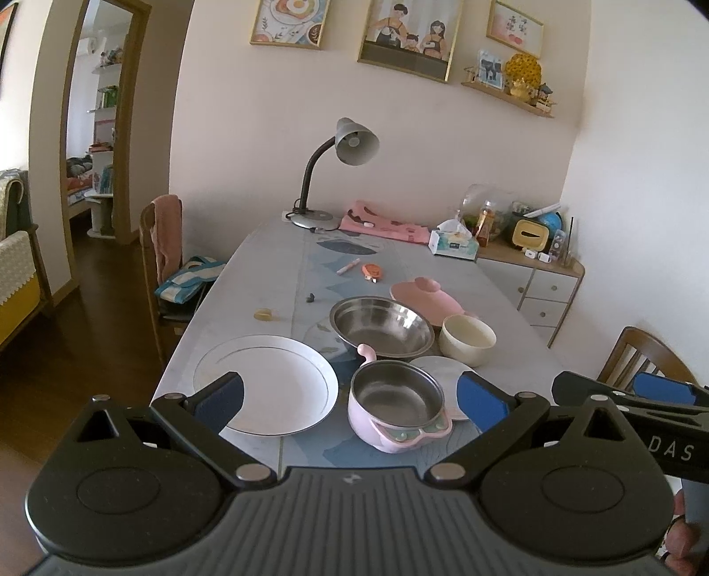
What's the camera's distance to pixel (287, 86)?
a) 200.2 cm b) 111.2 cm
=> b
How far would I have to move to get from pixel (360, 208) to pixel (156, 300) in a straight line?
a) 87.9 cm b) 358.8 cm c) 725.1 cm d) 177.6 cm
=> a
Need depth of pixel (383, 95) from the camera.
a) 395.8 cm b) 214.2 cm c) 115.9 cm
=> c
Determine whether pixel (156, 300) is positioned at a distance of less than 190 cm from the camera.
a) No b) Yes
=> b
Find which of pixel (360, 208) and pixel (385, 395) lies farther from the camera.
a) pixel (360, 208) b) pixel (385, 395)
=> a
Tell me the distance between the camera and pixel (572, 94).
a) 51.6 cm b) 10.8 cm c) 112.9 cm d) 23.5 cm
=> c
how far between pixel (572, 94) and pixel (383, 95)
a) 45.6 cm b) 97.4 cm
=> b
